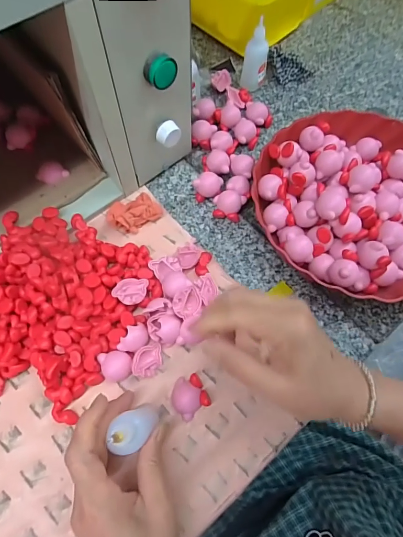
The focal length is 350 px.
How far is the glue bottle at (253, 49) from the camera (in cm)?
47.8
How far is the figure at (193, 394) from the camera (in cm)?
32.9
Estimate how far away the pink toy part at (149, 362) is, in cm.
33.6
